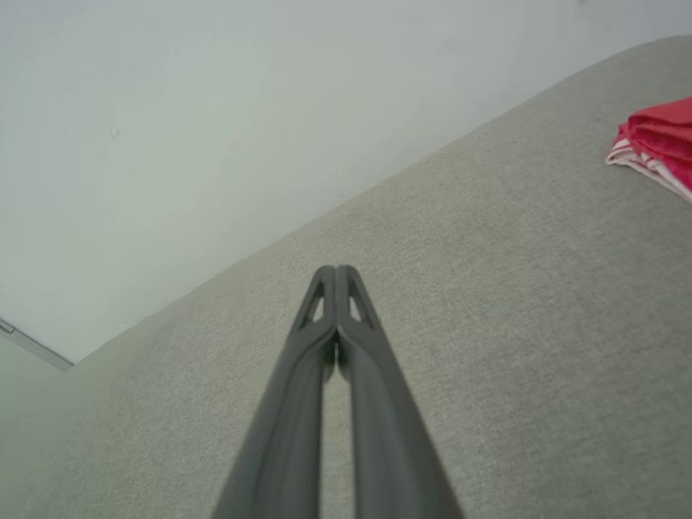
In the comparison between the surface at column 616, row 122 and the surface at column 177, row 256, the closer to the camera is the surface at column 616, row 122.
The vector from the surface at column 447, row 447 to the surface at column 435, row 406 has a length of 22 mm.
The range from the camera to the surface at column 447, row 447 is 177 mm.
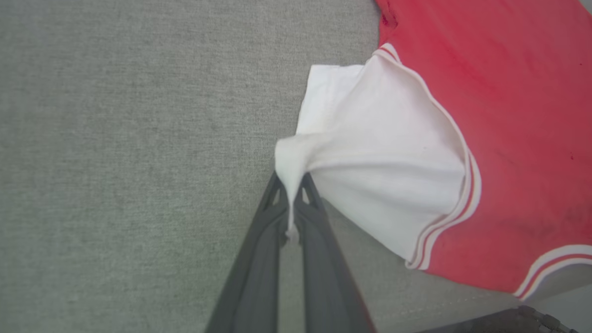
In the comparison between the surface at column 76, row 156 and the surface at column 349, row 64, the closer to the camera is the surface at column 76, row 156.
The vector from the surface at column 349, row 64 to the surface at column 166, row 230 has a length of 158 mm.
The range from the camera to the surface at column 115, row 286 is 121 mm.
